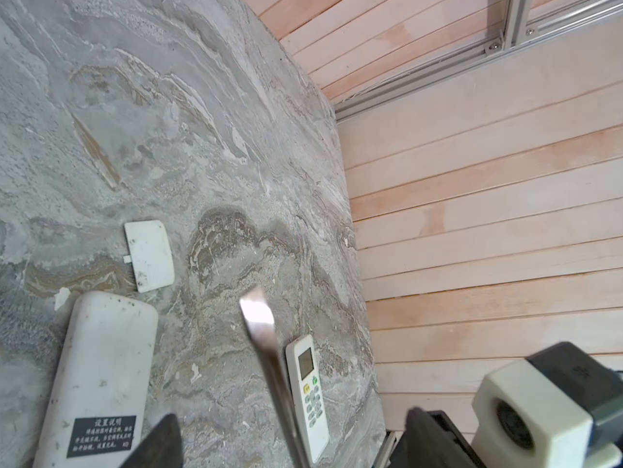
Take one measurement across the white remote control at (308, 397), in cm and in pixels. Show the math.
Real span ≈ 13.6 cm
Opposite edges: (297, 340), (320, 456)
Apparent span = √((320 - 297)² + (456 - 340)²) = 118 px
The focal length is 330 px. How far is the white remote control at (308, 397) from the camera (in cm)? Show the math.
Distance from the camera = focal length · real span / apparent span = 330 · 13.6 / 118 = 38.0 cm
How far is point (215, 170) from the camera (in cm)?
33.9
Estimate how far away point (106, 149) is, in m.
0.23
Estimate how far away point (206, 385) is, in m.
0.28
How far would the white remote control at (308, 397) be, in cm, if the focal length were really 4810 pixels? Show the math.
Distance from the camera = focal length · real span / apparent span = 4810 · 13.6 / 118 = 554.4 cm
